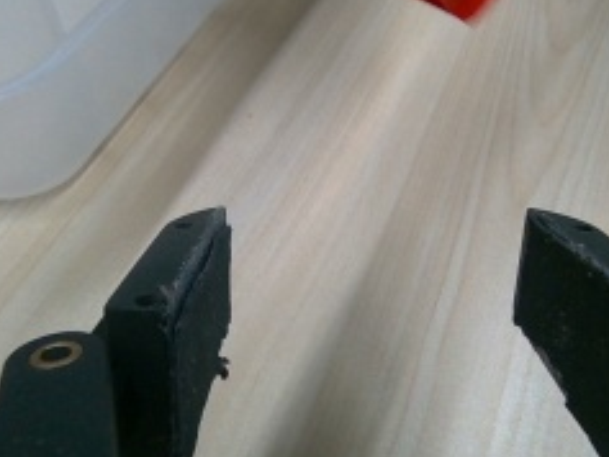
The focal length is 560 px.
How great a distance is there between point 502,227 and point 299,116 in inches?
2.98

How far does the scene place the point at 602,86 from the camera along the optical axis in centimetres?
21.2

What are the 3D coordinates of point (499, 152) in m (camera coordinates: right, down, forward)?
(0.067, -0.026, 0.189)

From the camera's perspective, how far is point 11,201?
0.533ft

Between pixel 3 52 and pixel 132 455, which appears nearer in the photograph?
pixel 132 455

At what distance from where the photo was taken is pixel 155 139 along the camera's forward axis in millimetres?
178

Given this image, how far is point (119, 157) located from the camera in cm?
17.4

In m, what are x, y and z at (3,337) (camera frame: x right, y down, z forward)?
(-0.075, 0.027, 0.143)

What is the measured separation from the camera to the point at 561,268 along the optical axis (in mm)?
85

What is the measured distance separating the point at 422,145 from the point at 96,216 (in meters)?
0.11

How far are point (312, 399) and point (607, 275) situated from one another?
0.09 metres

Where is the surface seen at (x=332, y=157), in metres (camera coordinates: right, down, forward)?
(0.009, -0.023, 0.181)

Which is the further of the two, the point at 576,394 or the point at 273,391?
the point at 273,391

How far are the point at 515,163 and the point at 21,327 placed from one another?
0.16 metres

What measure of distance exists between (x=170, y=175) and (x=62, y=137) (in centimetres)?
3.5

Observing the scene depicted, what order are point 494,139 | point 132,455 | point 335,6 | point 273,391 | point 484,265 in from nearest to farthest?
point 132,455 → point 273,391 → point 484,265 → point 494,139 → point 335,6

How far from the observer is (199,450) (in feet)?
0.44

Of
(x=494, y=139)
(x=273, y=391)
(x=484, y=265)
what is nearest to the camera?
(x=273, y=391)

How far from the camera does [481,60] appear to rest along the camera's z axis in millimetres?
211

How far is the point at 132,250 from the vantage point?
158mm

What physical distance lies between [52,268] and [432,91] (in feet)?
0.46

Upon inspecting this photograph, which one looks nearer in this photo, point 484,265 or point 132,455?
point 132,455

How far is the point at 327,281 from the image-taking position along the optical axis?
0.16 m
